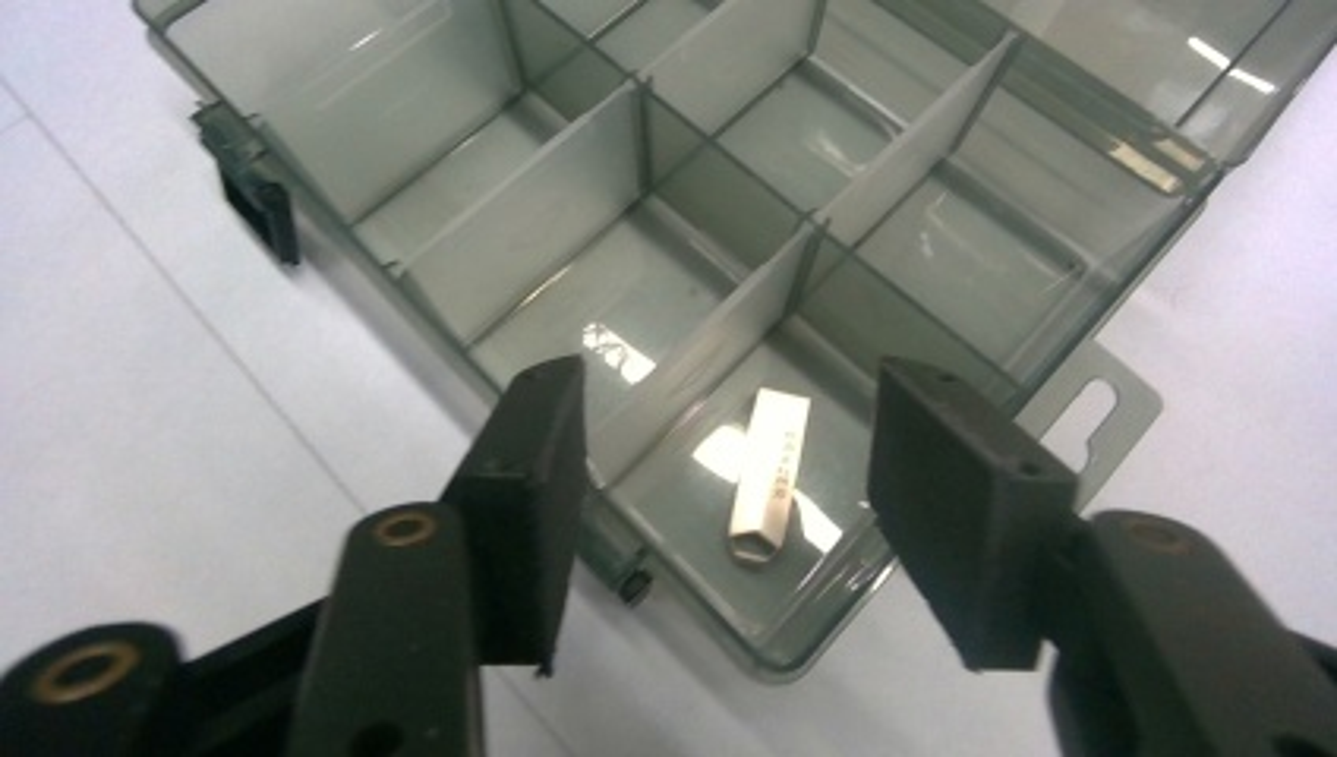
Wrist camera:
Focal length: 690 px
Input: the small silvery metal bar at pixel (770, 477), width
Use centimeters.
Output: 1.1 centimetres
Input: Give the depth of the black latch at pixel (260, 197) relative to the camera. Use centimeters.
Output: 15.1 centimetres
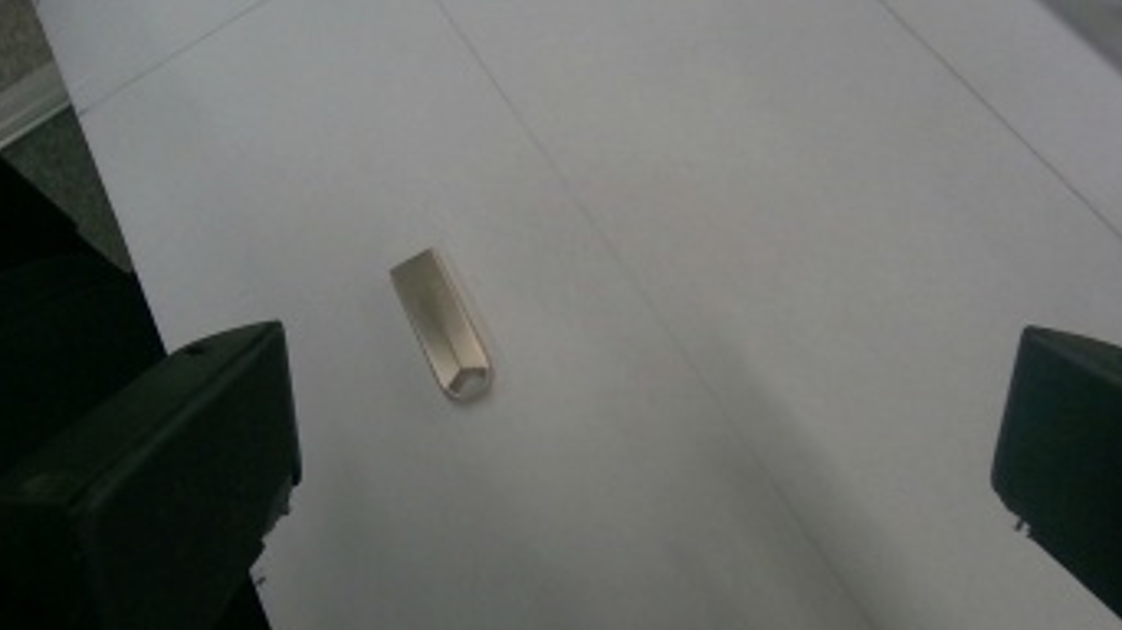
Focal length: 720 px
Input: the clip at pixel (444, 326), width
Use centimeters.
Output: 1.3 centimetres
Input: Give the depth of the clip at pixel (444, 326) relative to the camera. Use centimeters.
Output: 16.6 centimetres
